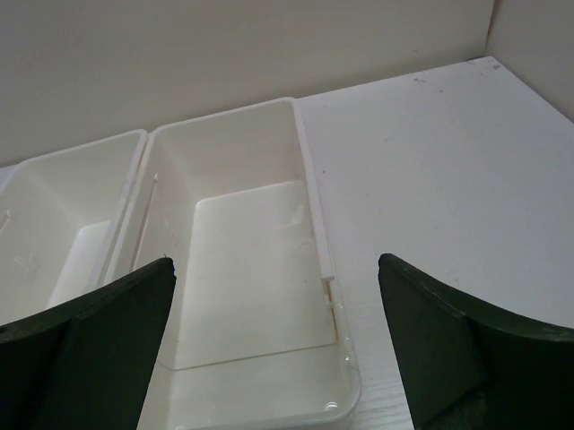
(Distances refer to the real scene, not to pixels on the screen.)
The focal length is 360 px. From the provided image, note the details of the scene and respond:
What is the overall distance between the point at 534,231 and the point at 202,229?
29.3cm

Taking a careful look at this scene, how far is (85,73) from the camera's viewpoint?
0.466 metres

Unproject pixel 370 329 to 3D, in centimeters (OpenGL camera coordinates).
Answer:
(5.9, -8.1, -25.5)

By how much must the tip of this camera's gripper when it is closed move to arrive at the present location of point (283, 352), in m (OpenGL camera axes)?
(0.002, -0.077, -0.104)

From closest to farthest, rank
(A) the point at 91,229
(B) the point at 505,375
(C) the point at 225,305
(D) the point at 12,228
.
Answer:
(B) the point at 505,375, (C) the point at 225,305, (D) the point at 12,228, (A) the point at 91,229

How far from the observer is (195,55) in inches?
18.33

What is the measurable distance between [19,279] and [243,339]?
208 millimetres

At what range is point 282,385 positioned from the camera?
238 mm

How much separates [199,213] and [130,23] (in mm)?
261

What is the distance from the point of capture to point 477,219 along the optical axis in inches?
11.76

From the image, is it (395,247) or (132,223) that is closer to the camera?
(132,223)

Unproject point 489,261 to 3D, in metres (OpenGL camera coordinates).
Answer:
(0.154, -0.034, -0.271)

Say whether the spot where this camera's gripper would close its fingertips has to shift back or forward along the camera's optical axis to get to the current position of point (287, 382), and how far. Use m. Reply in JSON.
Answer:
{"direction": "forward", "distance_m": 0.090}

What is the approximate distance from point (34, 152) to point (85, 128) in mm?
99

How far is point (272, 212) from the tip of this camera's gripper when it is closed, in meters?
0.202

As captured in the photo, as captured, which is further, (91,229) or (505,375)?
(91,229)

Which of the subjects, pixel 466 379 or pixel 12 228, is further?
pixel 12 228

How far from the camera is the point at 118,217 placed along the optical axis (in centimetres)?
24.5

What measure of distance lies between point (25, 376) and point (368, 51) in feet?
1.696

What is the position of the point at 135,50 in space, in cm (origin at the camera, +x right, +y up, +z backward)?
(-19.7, 21.5, -45.2)

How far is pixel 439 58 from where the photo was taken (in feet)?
1.643

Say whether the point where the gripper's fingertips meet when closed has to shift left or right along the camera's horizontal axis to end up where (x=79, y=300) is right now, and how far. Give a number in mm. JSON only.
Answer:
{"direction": "left", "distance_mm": 52}

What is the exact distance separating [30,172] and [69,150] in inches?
1.83

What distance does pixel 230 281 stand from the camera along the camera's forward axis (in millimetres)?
304

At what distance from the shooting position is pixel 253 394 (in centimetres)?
23.8

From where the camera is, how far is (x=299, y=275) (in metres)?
0.294

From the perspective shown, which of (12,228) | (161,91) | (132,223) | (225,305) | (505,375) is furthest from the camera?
(161,91)
